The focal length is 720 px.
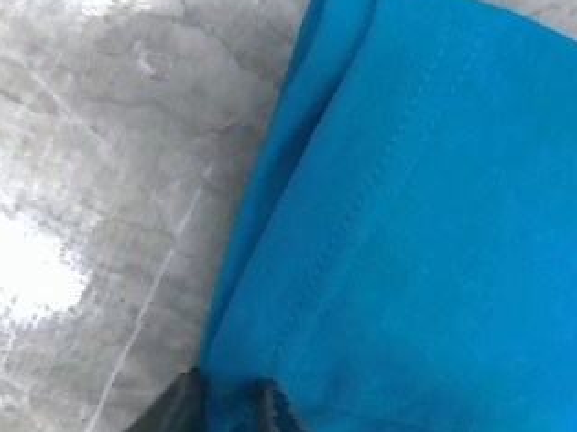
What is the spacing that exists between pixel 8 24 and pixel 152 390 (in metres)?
0.078

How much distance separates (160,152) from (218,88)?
0.055ft

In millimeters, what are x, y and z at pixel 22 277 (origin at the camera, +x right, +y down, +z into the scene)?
(-54, 12, 142)

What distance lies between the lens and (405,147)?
0.145m

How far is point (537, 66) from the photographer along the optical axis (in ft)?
0.471

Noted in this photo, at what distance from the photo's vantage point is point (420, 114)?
143 millimetres

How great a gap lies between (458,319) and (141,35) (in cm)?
8.6

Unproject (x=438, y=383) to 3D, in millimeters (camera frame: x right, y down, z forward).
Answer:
(33, 37, 157)

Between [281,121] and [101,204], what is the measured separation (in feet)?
0.127

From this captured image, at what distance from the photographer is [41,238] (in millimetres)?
141

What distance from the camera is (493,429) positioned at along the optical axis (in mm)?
161

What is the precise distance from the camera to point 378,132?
144 mm

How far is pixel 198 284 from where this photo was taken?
148 millimetres

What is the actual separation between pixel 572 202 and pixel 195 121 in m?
0.079

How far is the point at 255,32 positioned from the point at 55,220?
2.09 inches

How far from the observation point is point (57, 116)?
0.137m

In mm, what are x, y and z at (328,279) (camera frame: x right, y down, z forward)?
(8, 13, 148)

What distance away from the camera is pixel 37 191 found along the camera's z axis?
0.139 metres
